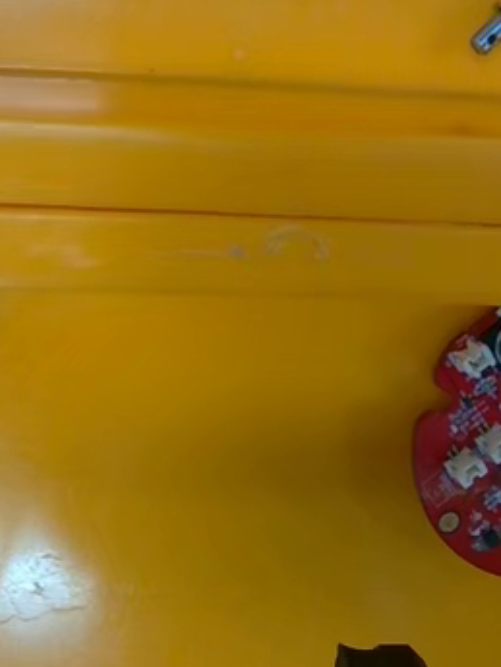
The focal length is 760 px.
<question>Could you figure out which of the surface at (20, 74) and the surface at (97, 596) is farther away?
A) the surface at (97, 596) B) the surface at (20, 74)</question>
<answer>A</answer>
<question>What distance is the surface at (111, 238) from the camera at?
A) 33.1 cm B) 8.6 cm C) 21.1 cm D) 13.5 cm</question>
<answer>D</answer>
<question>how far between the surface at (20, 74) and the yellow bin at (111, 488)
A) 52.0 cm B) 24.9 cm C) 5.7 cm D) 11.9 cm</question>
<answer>D</answer>
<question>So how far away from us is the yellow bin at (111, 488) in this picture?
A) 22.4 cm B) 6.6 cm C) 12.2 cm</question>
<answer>A</answer>
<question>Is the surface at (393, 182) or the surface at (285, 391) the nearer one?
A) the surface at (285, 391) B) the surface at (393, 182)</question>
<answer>B</answer>
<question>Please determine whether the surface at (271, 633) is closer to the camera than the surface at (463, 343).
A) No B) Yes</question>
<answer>A</answer>
